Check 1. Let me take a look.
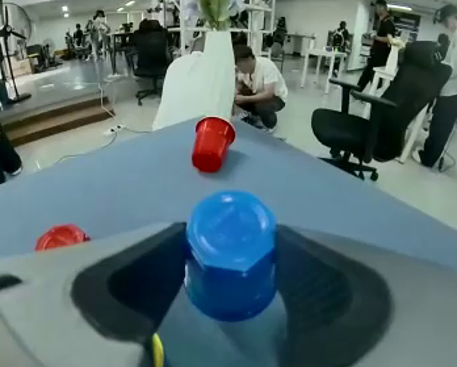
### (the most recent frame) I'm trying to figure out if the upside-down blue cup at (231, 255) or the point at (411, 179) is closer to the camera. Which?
the upside-down blue cup at (231, 255)

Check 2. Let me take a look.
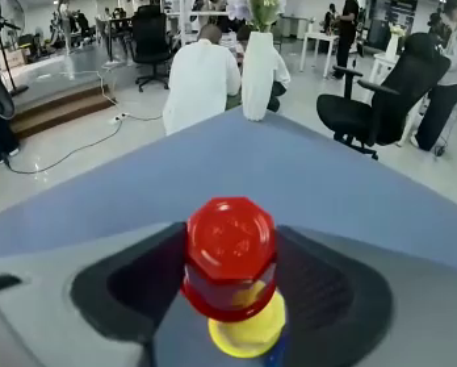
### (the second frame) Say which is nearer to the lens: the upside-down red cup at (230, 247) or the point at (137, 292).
the point at (137, 292)

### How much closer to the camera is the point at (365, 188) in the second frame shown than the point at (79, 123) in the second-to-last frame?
5.3 ft

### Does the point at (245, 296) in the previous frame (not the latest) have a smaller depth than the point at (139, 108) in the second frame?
yes

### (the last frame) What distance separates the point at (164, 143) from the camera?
around 1.3 ft

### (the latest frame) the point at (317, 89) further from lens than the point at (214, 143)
yes

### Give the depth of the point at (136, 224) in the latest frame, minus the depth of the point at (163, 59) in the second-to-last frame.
-7.1 ft

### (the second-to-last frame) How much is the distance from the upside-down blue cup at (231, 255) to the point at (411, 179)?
around 6.9 ft

